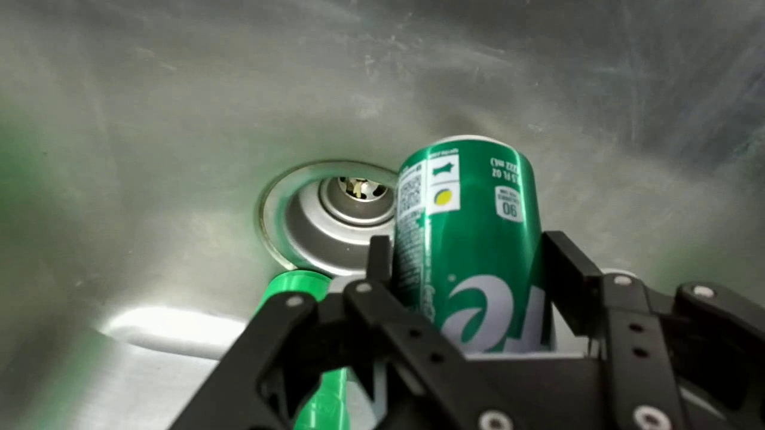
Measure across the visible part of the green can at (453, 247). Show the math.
True span ≈ 5.0 cm
Opposite edges: (394, 253), (540, 240)
Apparent span = √((540 − 394)² + (253 − 240)²) = 147 px
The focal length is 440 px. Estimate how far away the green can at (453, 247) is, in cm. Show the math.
Distance = focal length × true span ÷ apparent span = 440 × 5.0 ÷ 147 = 15.0 cm
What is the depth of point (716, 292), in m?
0.12
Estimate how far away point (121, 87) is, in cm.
19.8
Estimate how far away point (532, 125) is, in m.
0.20
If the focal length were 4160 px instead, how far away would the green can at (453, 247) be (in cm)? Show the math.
Distance = focal length × true span ÷ apparent span = 4160 × 5.0 ÷ 147 = 141.5 cm
